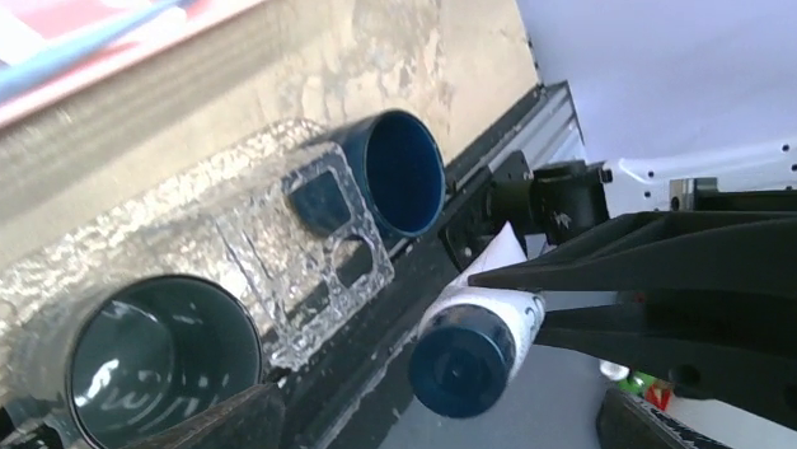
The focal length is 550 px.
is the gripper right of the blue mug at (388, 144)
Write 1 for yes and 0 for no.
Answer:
1
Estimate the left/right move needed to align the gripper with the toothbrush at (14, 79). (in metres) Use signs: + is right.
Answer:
-0.208
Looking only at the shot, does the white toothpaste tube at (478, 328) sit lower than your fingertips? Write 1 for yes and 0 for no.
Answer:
0
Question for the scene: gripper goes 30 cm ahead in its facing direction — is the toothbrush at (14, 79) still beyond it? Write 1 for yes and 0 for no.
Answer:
0
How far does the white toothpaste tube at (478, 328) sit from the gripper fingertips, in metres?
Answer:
0.023
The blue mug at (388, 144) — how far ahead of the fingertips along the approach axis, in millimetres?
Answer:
292
